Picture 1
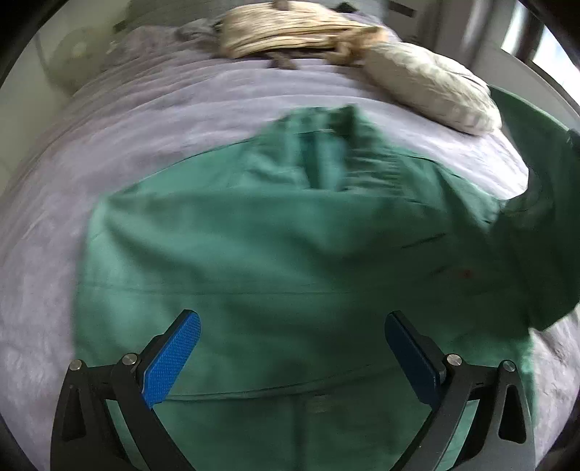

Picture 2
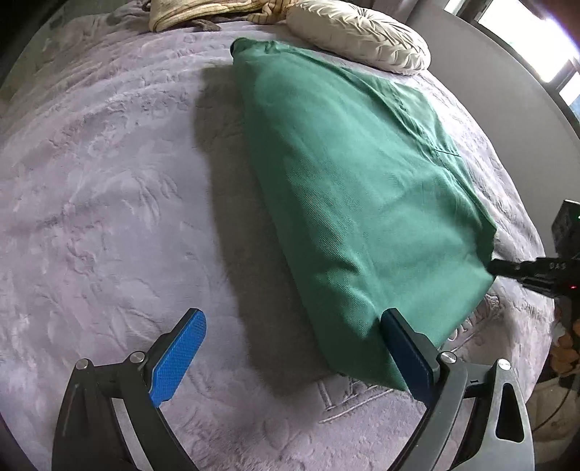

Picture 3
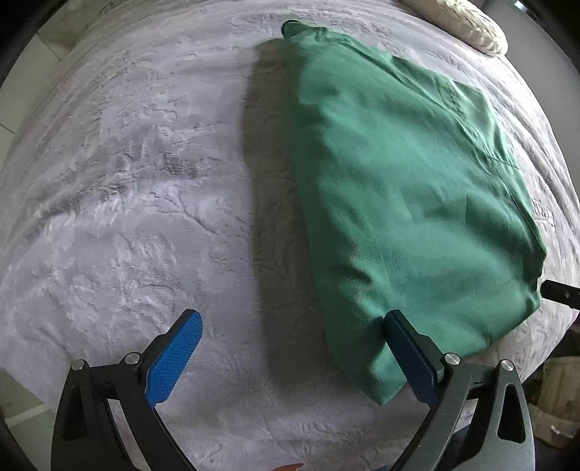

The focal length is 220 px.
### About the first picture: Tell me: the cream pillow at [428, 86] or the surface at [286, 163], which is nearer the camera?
Of the cream pillow at [428, 86] and the surface at [286, 163], the shallower in depth is the surface at [286, 163].

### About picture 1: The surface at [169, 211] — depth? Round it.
The range from the camera to the surface at [169, 211] is 19 cm.

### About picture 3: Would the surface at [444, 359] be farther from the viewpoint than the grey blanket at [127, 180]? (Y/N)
N

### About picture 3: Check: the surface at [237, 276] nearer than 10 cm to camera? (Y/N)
N

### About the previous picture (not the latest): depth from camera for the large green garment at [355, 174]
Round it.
The large green garment at [355, 174] lies at roughly 14 cm from the camera.

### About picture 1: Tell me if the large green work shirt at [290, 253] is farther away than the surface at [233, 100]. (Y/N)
N

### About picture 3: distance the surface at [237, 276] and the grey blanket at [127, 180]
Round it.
Going straight from the surface at [237, 276] to the grey blanket at [127, 180] covers 14 cm.

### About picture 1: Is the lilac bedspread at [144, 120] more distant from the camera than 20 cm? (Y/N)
Y

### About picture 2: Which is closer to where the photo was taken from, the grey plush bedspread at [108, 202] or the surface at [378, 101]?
Of the two, the grey plush bedspread at [108, 202] and the surface at [378, 101], the one nearest the camera is the grey plush bedspread at [108, 202].

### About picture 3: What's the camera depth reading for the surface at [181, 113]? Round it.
The surface at [181, 113] has a depth from the camera of 17 cm.

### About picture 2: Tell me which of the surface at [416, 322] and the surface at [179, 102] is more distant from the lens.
For the surface at [416, 322] versus the surface at [179, 102], the deeper object is the surface at [179, 102].

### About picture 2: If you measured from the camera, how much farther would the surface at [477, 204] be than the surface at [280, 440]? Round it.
Taking the surface at [280, 440] as the reference, the surface at [477, 204] is farther away by 8 cm.

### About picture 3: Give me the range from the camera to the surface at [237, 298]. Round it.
Measured from the camera, the surface at [237, 298] is 16 cm away.

